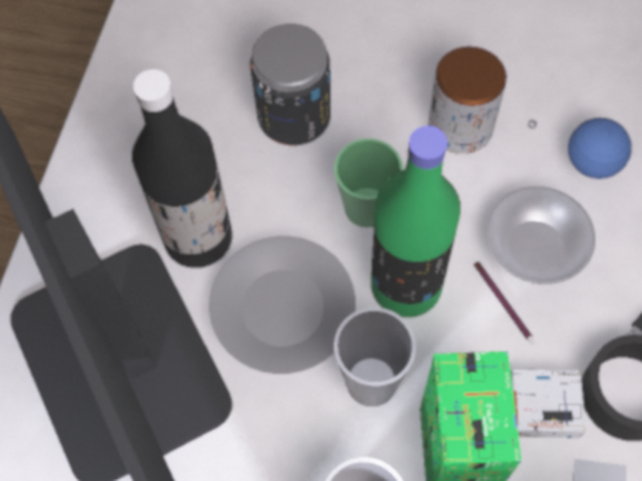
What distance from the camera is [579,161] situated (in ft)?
3.582

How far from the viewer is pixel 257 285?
1.081m

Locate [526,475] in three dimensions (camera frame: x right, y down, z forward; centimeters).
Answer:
(19.7, 22.5, 100.0)

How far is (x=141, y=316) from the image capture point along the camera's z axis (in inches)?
41.83

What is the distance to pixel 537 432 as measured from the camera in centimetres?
99.6

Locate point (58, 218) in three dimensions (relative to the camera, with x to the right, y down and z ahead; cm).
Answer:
(-20.9, -1.7, 81.0)

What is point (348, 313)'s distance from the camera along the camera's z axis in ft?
3.457

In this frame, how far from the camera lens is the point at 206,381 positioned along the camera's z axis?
103.3 cm

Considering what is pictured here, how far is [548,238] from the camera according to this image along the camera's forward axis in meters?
1.096

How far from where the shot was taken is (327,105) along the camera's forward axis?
1114 mm

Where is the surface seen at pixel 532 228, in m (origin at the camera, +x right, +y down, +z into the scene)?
(0.226, -0.013, 1.102)

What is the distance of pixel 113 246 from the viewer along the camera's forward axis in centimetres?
110.6
